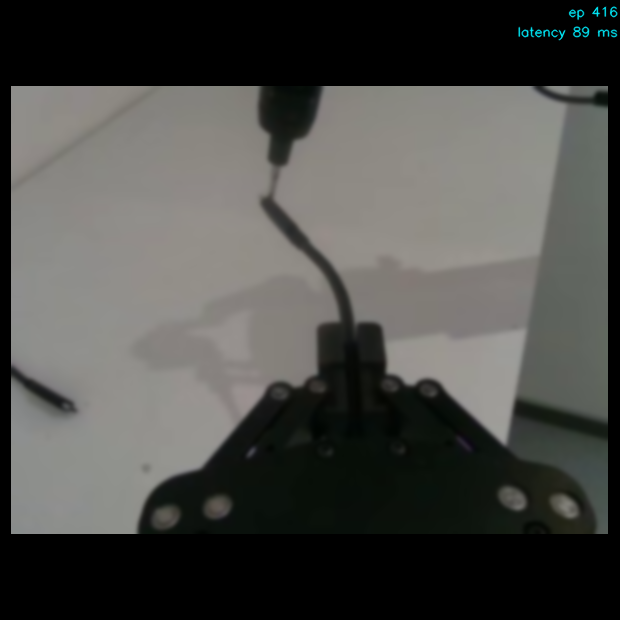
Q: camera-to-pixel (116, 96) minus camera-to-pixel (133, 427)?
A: 35.0 cm
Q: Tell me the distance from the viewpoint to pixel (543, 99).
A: 55.7 cm
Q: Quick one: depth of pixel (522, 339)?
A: 30.8 cm
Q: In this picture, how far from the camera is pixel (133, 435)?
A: 28.9 cm
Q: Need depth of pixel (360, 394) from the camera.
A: 15.1 cm
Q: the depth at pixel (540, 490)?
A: 10.1 cm
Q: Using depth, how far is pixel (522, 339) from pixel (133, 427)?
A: 24.3 cm
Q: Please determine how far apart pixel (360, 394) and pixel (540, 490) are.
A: 6.1 cm
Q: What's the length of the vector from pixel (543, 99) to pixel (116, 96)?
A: 52.7 cm
